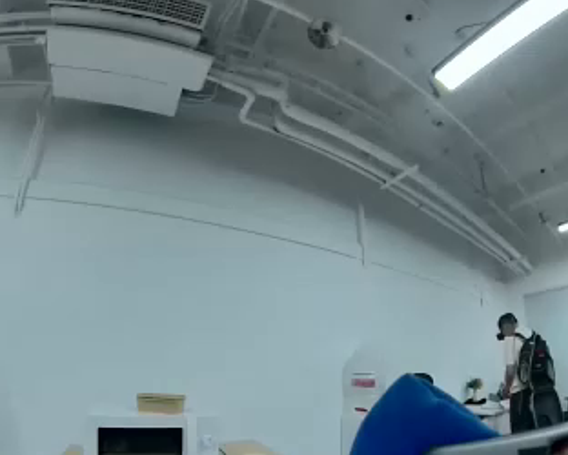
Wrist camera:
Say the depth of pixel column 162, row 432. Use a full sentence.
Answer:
As far as I can tell, pixel column 162, row 432 is 0.6 m from the camera.
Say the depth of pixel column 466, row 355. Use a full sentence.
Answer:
As far as I can tell, pixel column 466, row 355 is 2.8 m from the camera.
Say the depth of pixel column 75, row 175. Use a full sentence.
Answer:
As far as I can tell, pixel column 75, row 175 is 1.6 m from the camera.
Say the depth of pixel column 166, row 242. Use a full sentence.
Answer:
As far as I can tell, pixel column 166, row 242 is 1.7 m from the camera.
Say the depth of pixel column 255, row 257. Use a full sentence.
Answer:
As far as I can tell, pixel column 255, row 257 is 2.0 m from the camera.
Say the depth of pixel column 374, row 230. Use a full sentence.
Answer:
As far as I can tell, pixel column 374, row 230 is 2.8 m from the camera.
